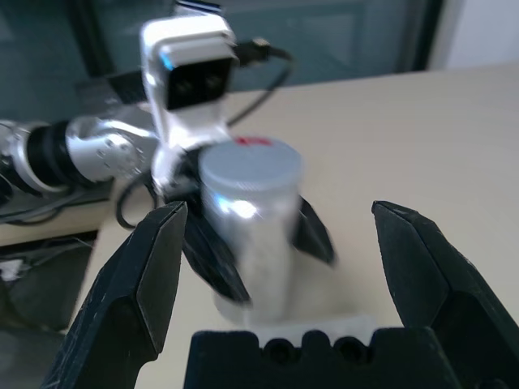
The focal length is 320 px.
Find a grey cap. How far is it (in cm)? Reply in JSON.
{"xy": [249, 165], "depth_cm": 17.2}
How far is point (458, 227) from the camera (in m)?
0.354
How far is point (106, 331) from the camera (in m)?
0.068
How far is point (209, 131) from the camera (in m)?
0.250
